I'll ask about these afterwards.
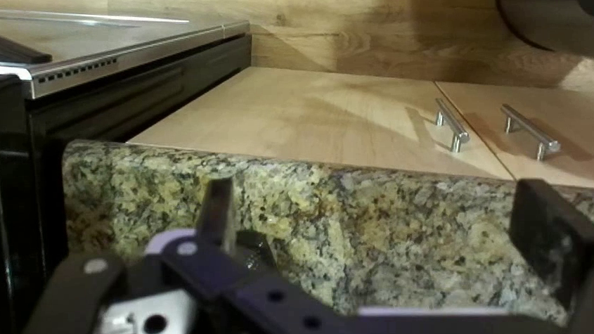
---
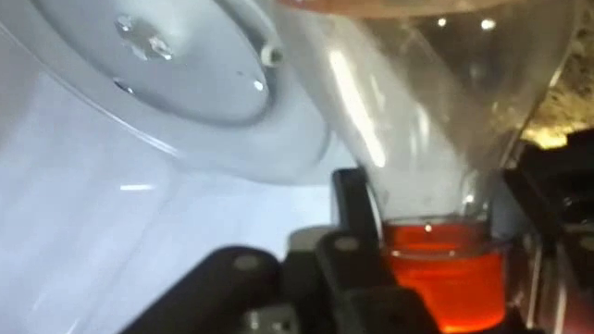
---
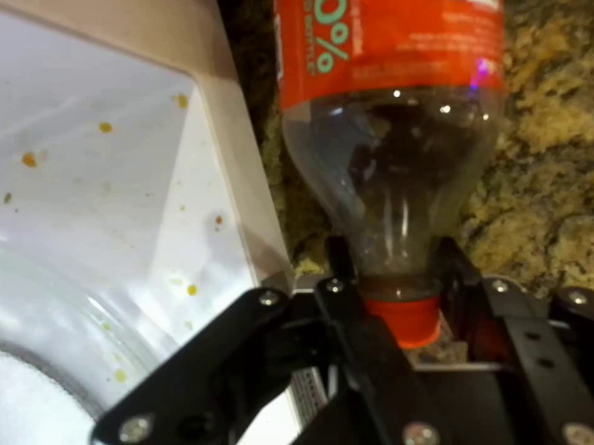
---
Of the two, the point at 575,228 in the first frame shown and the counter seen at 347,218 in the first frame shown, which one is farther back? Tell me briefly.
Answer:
It's the counter seen at 347,218 in the first frame shown.
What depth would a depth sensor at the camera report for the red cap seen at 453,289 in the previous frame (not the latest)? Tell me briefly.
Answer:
Estimated at 147 millimetres.
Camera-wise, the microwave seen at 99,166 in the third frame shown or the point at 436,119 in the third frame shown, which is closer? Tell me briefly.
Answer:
That would be the point at 436,119 in the third frame shown.
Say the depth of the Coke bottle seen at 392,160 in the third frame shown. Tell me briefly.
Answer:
Around 128 millimetres.
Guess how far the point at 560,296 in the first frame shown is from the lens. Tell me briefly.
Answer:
I'd say 138 millimetres.
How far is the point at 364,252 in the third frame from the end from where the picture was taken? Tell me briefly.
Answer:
Estimated at 420 millimetres.
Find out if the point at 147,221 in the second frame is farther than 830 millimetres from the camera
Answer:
No.
